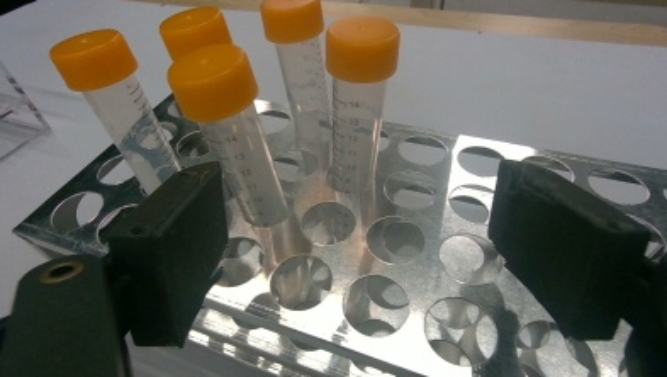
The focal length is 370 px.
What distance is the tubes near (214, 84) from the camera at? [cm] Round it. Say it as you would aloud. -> Nine centimetres
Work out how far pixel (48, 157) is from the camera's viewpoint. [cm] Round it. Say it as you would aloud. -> Twenty-eight centimetres
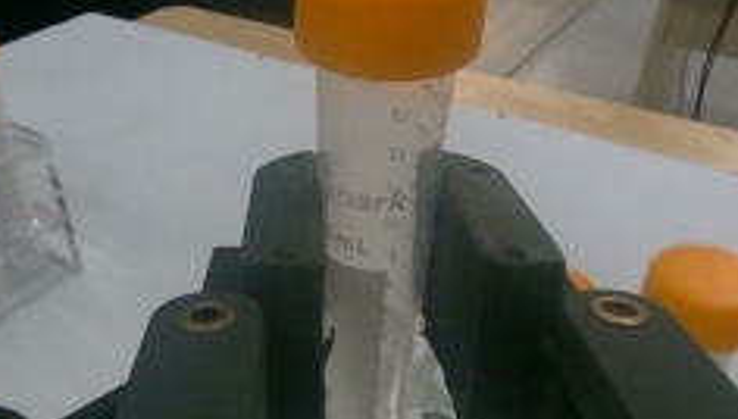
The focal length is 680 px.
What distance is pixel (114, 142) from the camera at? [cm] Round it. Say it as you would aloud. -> Forty-three centimetres
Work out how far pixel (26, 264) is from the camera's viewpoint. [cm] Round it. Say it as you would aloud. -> Thirty centimetres
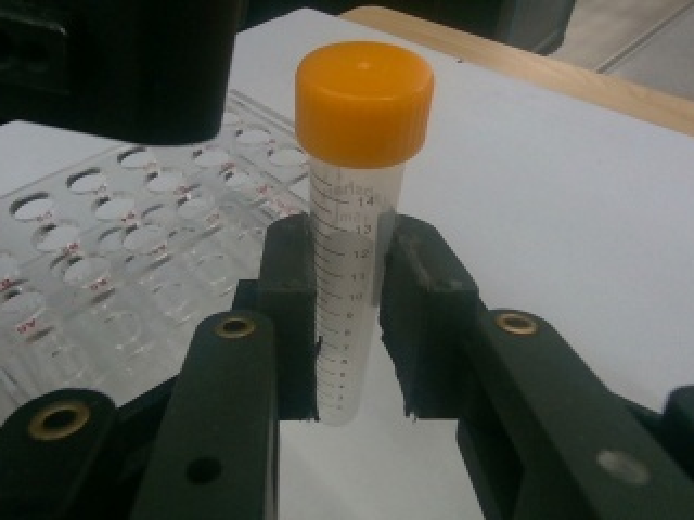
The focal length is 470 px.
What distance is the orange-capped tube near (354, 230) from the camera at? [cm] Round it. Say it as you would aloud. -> Eight centimetres
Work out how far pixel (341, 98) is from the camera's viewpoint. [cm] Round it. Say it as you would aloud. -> Six centimetres
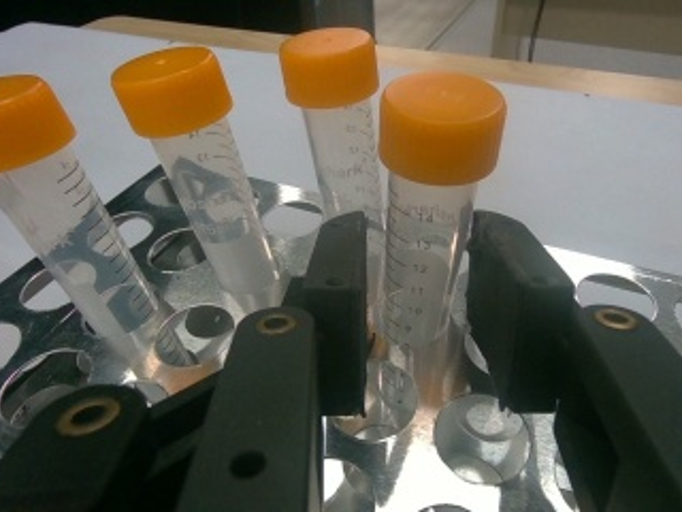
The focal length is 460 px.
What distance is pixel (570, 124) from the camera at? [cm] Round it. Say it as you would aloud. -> Thirty-one centimetres
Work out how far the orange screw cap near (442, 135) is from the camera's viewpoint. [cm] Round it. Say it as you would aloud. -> Six centimetres
